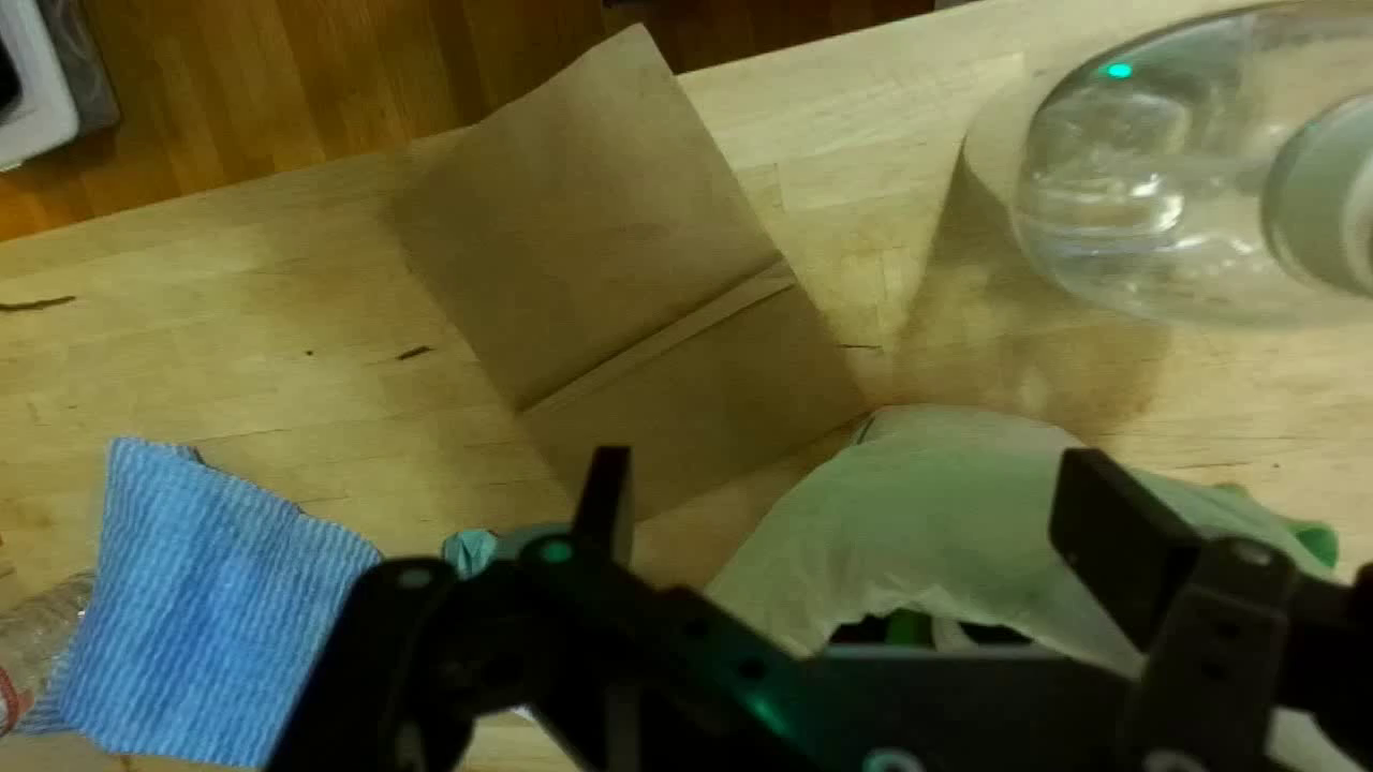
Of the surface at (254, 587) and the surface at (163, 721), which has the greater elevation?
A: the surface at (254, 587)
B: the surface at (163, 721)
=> B: the surface at (163, 721)
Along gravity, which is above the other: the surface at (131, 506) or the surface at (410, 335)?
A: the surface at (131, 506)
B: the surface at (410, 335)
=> A: the surface at (131, 506)
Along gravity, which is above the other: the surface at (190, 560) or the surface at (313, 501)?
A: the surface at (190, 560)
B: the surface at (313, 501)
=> A: the surface at (190, 560)
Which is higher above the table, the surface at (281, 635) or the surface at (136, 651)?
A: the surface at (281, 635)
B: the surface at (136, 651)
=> B: the surface at (136, 651)
